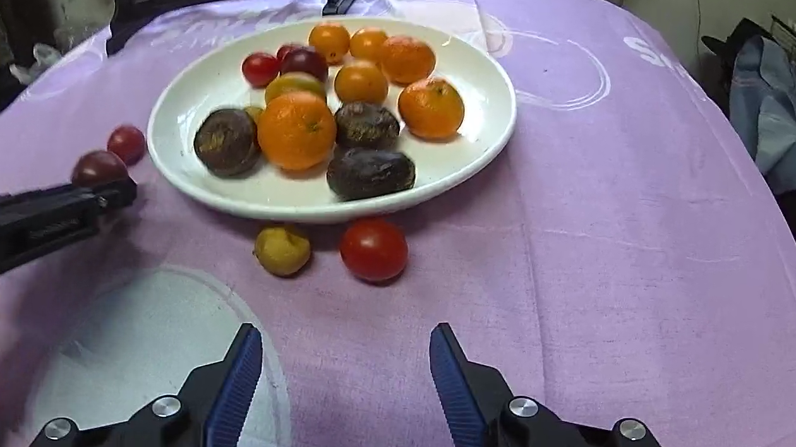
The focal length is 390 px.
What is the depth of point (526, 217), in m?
0.203
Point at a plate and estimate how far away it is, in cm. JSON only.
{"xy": [491, 120], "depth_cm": 23.7}
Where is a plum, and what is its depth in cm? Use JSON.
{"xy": [99, 168], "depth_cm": 20.5}
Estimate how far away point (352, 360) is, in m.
0.164
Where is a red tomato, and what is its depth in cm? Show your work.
Location: (374, 249)
Opposite edges: (339, 254), (408, 248)
Size in pixels = √((408 − 339)² + (254 − 248)²) = 69 px
Real size ≈ 3.2 cm
Distance = focal length × real size ÷ size in pixels = 390 × 3.2 ÷ 69 = 18.1 cm
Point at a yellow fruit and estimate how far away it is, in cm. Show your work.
Location: (282, 249)
Opposite edges: (258, 235), (305, 266)
Size in pixels = √((305 − 258)² + (266 − 235)²) = 56 px
Real size ≈ 2.8 cm
Distance = focal length × real size ÷ size in pixels = 390 × 2.8 ÷ 56 = 19.5 cm
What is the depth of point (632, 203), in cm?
19.8
